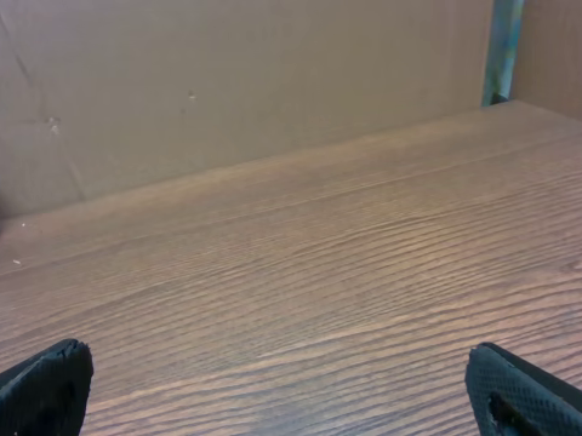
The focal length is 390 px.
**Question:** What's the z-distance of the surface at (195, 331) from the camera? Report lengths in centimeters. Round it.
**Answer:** The depth is 33 cm.

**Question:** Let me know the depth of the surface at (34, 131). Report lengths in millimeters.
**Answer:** Depth: 526 mm.

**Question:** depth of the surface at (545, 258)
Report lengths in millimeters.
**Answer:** Depth: 345 mm.

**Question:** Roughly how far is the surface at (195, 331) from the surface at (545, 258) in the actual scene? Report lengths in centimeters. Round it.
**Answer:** Around 31 cm, point to point.

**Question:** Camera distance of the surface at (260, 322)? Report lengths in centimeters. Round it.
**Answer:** 33 cm from the camera.

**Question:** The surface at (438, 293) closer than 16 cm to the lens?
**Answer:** Nope

